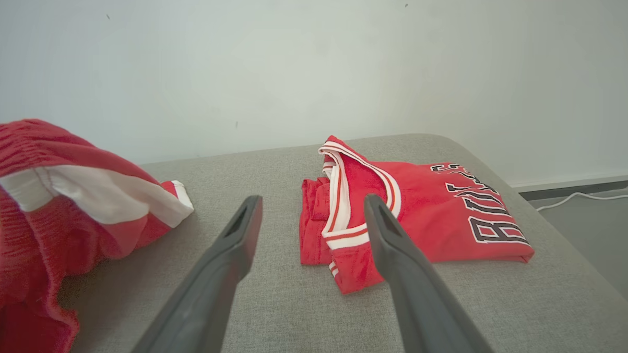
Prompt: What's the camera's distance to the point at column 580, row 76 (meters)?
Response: The camera is 0.544 m from the point at column 580, row 76.

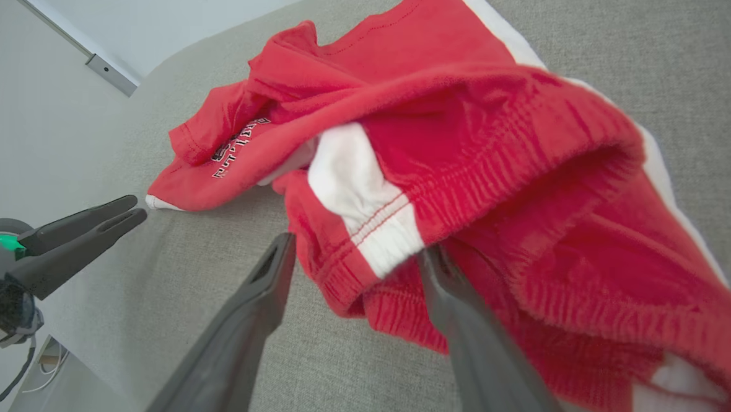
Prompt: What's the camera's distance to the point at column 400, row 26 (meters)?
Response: The camera is 0.216 m from the point at column 400, row 26.

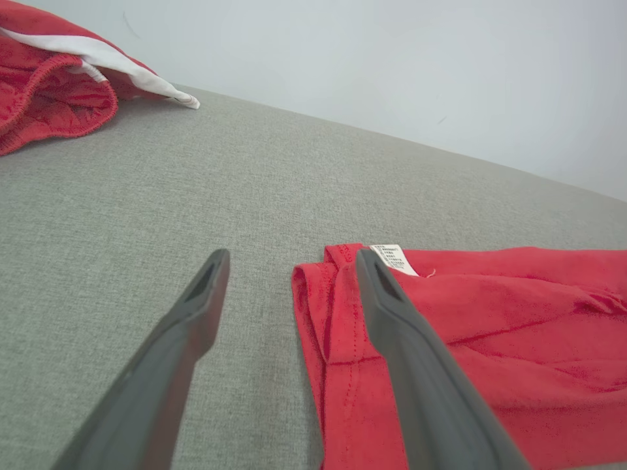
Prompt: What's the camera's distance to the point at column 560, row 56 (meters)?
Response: The camera is 0.546 m from the point at column 560, row 56.

